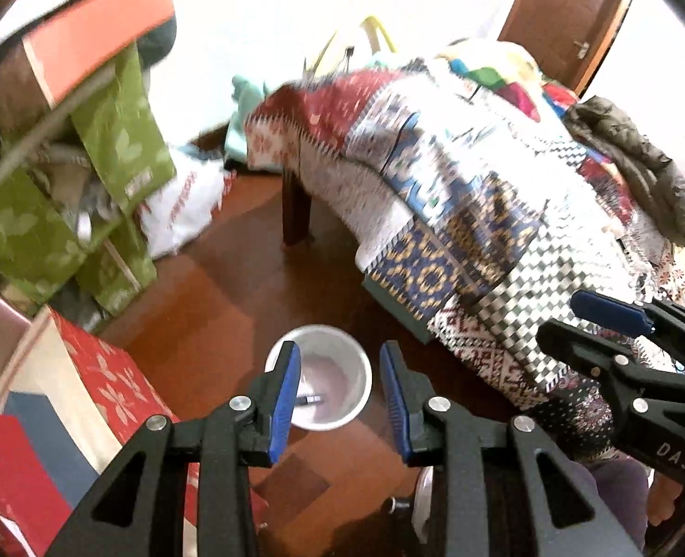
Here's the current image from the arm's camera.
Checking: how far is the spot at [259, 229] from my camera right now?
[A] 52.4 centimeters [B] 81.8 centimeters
B
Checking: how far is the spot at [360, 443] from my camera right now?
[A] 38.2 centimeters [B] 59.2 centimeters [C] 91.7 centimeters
B
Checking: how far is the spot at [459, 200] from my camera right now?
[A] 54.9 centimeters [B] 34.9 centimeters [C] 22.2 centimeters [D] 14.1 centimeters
B
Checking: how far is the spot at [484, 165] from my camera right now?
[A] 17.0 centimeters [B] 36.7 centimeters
B
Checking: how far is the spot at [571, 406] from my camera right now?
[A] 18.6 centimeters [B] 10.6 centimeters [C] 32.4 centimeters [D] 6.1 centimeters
C
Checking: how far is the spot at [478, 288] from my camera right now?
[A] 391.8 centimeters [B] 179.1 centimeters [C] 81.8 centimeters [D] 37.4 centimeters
D
